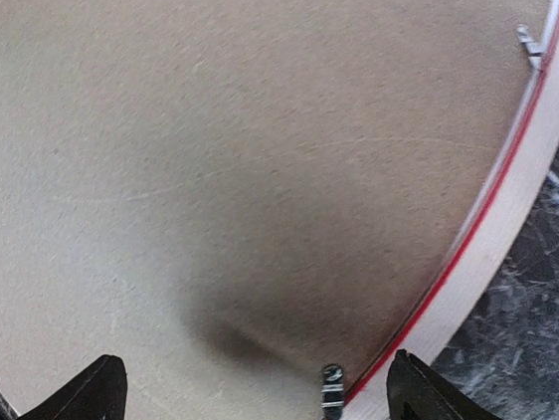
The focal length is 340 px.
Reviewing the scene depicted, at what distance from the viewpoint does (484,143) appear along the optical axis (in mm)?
119

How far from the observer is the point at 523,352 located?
119 mm

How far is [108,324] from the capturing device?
0.458 feet

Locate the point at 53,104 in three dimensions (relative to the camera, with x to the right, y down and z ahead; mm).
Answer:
(-120, -57, 148)

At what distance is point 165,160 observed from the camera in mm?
137

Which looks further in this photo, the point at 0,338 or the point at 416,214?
the point at 0,338

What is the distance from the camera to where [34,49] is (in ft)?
0.50

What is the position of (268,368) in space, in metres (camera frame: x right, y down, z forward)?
(-0.004, 0.066, 0.132)

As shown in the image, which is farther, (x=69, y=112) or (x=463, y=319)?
(x=69, y=112)

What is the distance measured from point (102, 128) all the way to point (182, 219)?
0.06m

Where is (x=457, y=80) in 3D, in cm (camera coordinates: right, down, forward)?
(7.5, -5.3, 12.2)

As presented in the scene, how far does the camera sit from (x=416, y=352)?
4.94 inches

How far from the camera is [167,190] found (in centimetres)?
13.7

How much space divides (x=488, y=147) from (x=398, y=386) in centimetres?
9.6

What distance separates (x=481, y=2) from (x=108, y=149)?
189 mm

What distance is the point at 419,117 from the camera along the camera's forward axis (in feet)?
0.41

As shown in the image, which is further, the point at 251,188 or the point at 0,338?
the point at 0,338

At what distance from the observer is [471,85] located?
121 mm

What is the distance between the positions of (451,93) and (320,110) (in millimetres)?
56

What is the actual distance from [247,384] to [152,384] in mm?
45

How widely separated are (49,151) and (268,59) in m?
0.12
